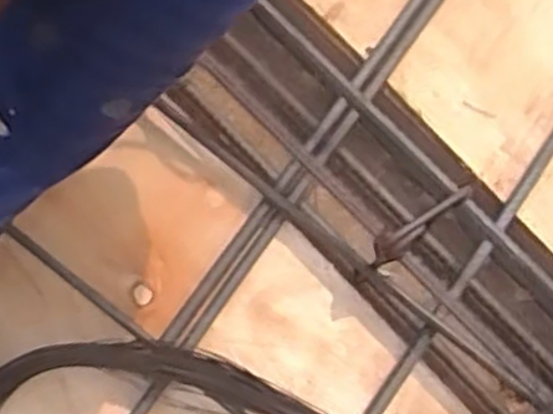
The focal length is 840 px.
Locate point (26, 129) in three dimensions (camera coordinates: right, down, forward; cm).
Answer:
(-12.1, -3.7, 40.2)

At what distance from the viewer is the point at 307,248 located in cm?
56.9

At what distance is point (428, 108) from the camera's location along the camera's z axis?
23.63 inches

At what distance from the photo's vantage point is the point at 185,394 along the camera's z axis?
518mm

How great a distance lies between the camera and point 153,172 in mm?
579

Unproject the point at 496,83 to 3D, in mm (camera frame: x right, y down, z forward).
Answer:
(147, -81, 602)

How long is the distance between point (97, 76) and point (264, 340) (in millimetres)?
230

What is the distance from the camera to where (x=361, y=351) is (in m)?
0.549

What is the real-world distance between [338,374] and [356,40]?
233mm

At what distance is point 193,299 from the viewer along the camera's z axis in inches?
21.69

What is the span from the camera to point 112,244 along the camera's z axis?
567mm

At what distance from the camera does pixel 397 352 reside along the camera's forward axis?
547 mm

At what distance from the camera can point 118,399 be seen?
530 mm

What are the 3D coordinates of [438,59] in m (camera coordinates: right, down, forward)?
(0.109, -0.099, 0.605)
